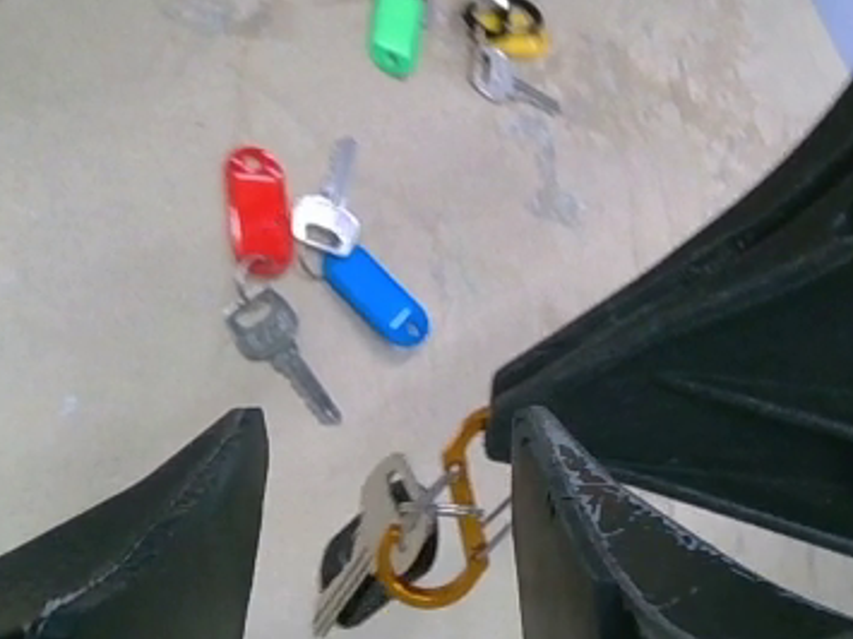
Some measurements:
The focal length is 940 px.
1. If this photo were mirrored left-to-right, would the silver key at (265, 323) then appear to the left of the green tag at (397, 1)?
No
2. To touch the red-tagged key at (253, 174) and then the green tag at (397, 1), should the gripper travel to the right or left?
Right
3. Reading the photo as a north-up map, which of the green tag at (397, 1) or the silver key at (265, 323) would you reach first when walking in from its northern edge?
The green tag
